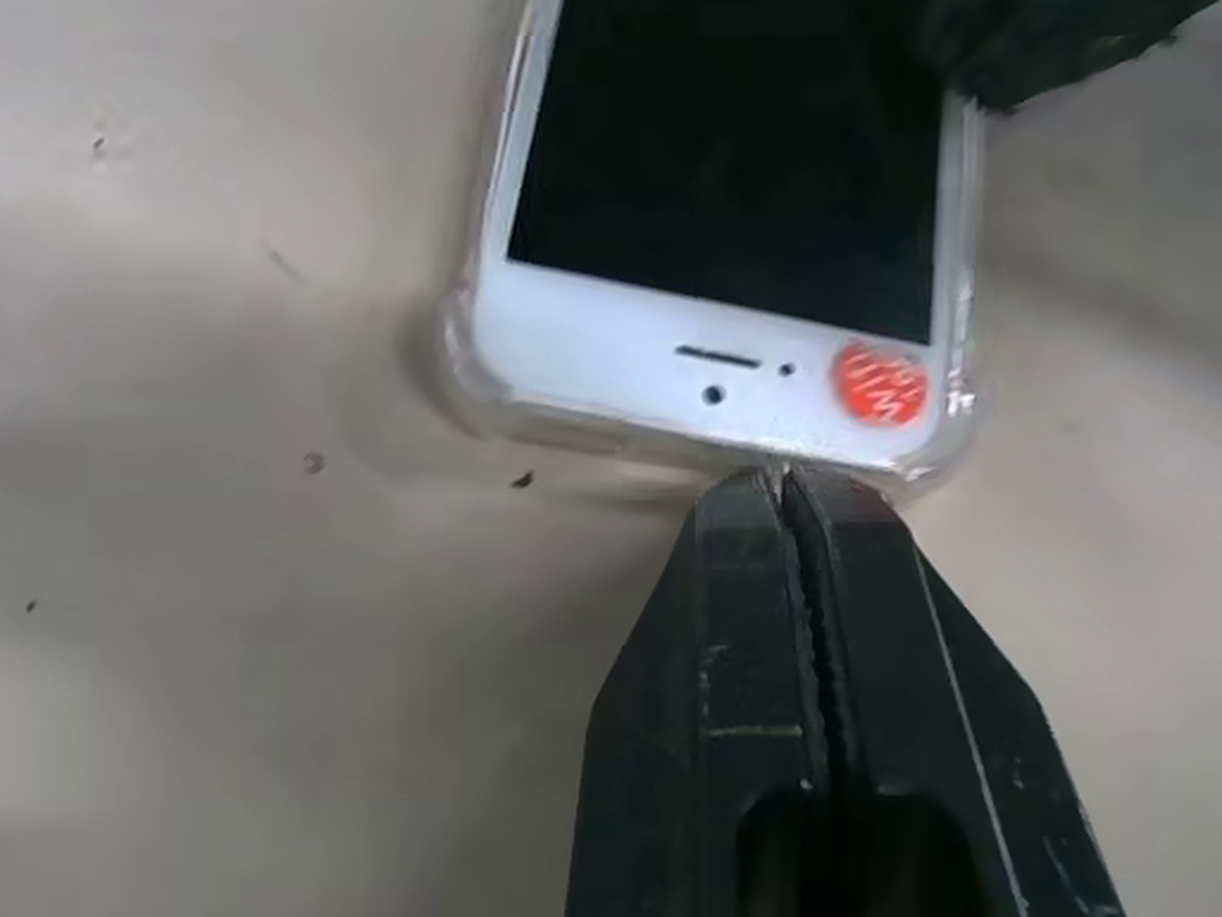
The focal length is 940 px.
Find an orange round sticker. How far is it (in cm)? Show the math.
Position in the image: (880, 384)
Edge pixels: (833, 374), (925, 400)
Span in pixels = sqrt((925 - 833)**2 + (400 - 374)**2) = 96 px
True span ~ 1.1 cm
Distance = focal length * true span / span in pixels = 940 * 1.1 / 96 = 10.8 cm
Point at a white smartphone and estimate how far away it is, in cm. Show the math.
Position in the image: (732, 191)
Edge pixels: (502, 120), (970, 198)
Span in pixels = sqrt((970 - 502)**2 + (198 - 120)**2) = 474 px
True span ~ 5.7 cm
Distance = focal length * true span / span in pixels = 940 * 5.7 / 474 = 11.3 cm
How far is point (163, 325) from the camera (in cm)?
9.8
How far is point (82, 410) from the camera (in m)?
0.09
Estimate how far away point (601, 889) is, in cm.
5.5
